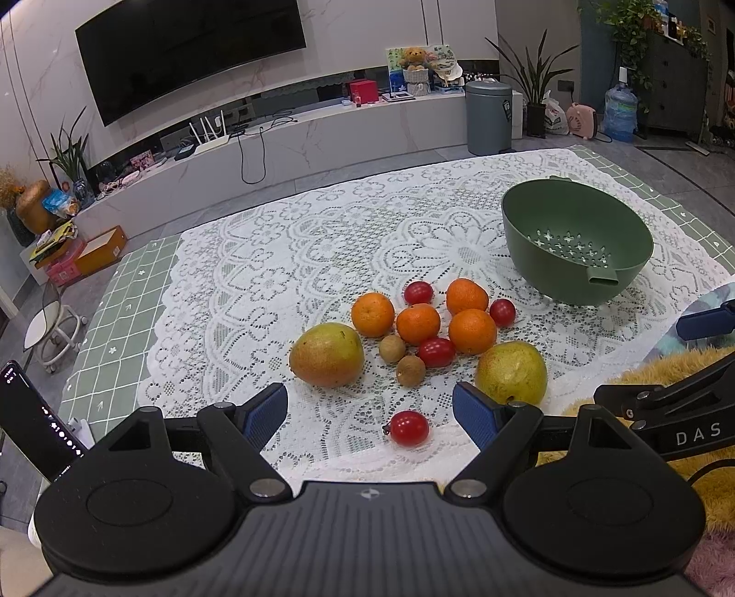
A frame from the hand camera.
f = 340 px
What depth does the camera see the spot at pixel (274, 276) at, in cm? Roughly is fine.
About 47 centimeters
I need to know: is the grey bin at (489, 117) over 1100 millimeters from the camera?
Yes
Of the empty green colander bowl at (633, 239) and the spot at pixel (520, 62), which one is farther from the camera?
The spot at pixel (520, 62)
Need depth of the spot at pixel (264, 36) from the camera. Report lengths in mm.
About 1299 millimeters
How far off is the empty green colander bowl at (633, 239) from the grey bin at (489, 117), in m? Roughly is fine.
About 1.49 meters
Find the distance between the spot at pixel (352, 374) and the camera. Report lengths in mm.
About 307 millimeters
